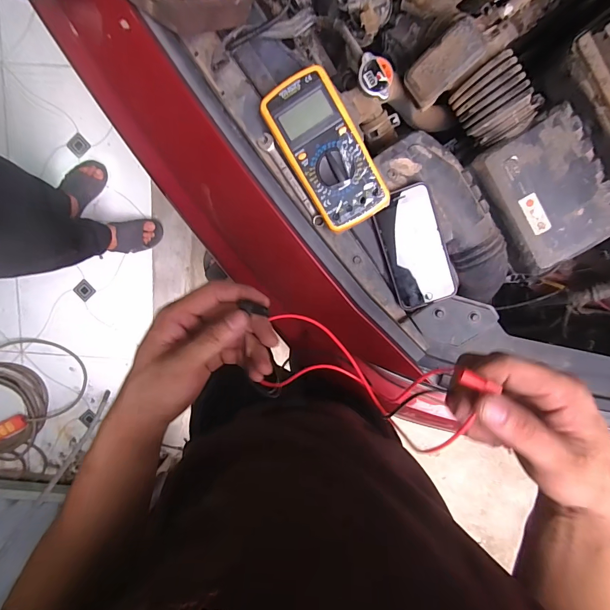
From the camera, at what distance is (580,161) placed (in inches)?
20.44

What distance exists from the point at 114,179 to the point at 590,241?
1.362 meters

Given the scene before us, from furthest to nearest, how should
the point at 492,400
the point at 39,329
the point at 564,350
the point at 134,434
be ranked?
the point at 39,329
the point at 564,350
the point at 134,434
the point at 492,400

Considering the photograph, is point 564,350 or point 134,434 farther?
point 564,350

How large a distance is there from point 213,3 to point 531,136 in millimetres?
442

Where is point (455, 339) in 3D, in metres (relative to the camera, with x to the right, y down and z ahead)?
(0.216, 0.050, 0.525)

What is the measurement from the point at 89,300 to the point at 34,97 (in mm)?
761

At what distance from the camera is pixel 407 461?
18.69 inches

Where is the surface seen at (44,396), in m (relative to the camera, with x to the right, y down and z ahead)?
(-1.013, 0.358, 1.423)

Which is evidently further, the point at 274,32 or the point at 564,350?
the point at 564,350

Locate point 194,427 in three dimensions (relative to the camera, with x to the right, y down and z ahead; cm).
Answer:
(-17.3, 19.3, 57.3)

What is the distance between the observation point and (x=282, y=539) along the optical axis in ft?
1.009

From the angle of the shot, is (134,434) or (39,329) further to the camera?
(39,329)

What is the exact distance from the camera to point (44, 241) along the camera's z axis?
0.950 metres

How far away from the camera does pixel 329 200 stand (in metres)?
0.461

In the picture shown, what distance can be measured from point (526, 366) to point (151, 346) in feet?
0.887

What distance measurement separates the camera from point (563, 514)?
0.274 meters

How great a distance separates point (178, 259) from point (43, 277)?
47.9 cm

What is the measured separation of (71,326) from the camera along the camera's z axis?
1372mm

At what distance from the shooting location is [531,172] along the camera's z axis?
0.523m

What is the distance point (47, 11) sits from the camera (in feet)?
1.629

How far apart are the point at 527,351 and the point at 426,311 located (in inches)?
6.02

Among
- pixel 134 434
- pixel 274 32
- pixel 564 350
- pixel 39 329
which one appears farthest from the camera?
pixel 39 329
